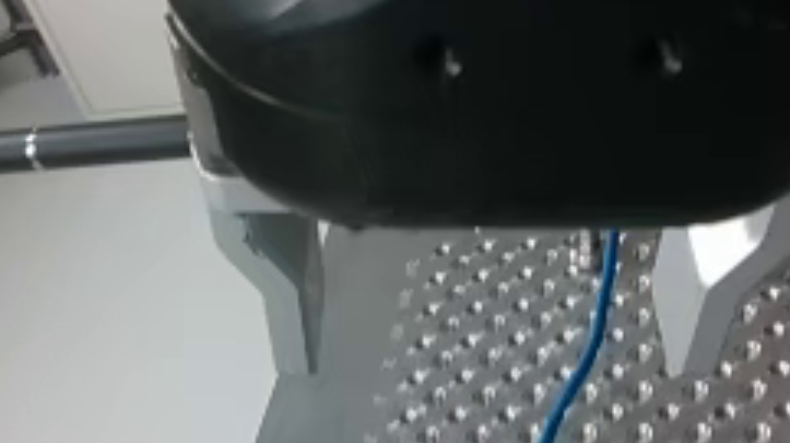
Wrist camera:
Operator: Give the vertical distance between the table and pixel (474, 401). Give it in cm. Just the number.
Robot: 0.0
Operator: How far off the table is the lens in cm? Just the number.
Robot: 29.3
